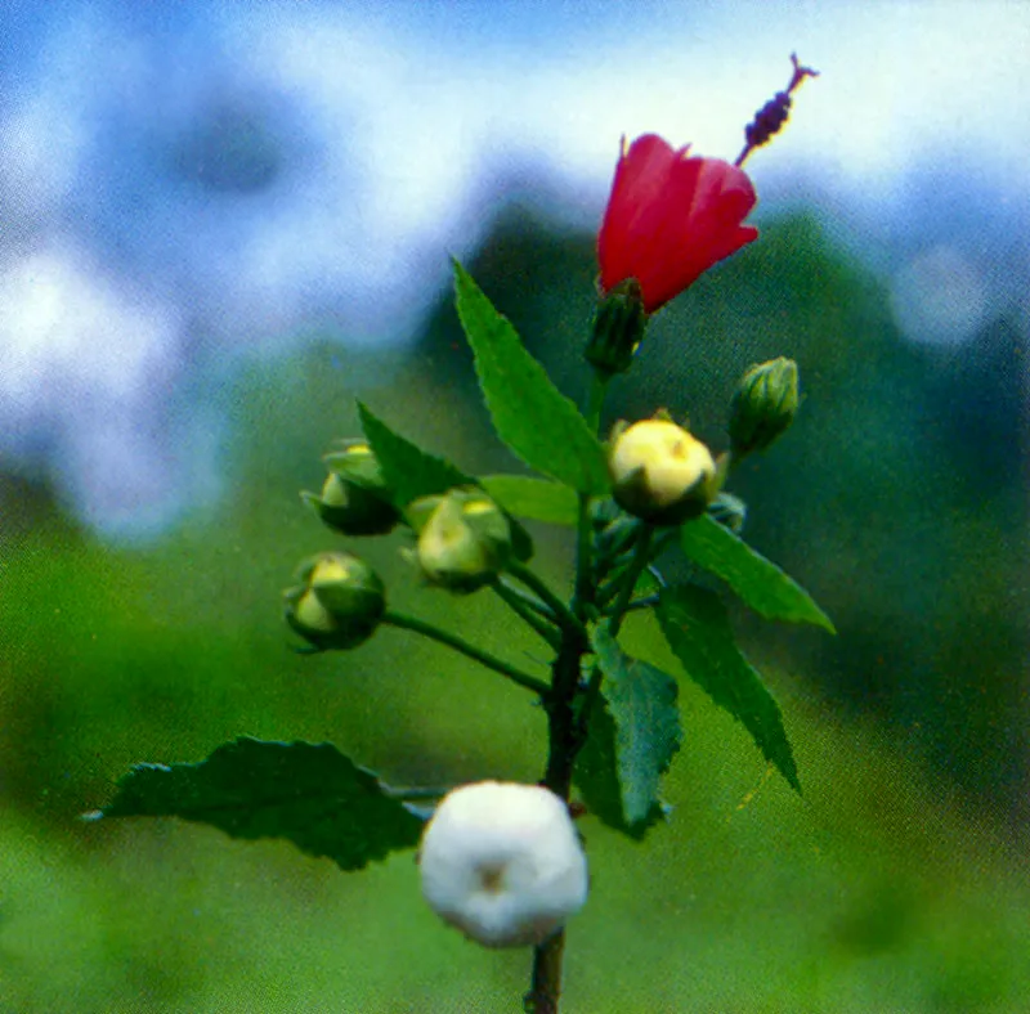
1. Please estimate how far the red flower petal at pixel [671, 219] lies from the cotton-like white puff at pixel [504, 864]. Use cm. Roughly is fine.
8 centimeters
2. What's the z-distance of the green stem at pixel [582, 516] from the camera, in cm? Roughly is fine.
24 centimeters
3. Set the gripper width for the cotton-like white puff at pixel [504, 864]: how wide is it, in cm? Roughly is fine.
2 centimeters
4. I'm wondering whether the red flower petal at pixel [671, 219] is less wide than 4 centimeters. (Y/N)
Y
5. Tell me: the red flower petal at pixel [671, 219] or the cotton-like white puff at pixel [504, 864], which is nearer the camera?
the cotton-like white puff
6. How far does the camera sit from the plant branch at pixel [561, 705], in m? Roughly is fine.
0.25 meters
